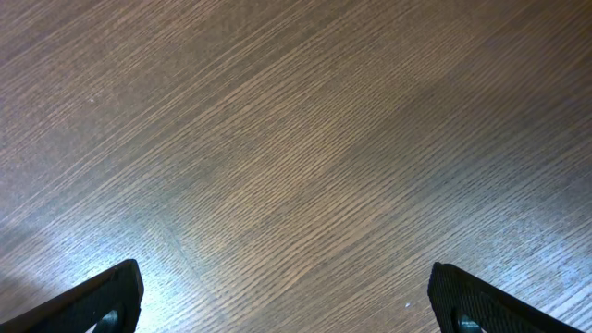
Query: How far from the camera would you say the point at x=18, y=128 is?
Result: Around 0.234 m.
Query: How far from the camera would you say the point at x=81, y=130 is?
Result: Around 0.231 m.
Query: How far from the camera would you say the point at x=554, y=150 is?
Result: Around 0.210 m.
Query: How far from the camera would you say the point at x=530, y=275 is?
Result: Around 0.206 m.
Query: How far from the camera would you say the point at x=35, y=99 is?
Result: Around 0.235 m.
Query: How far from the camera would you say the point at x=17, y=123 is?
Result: Around 0.234 m.
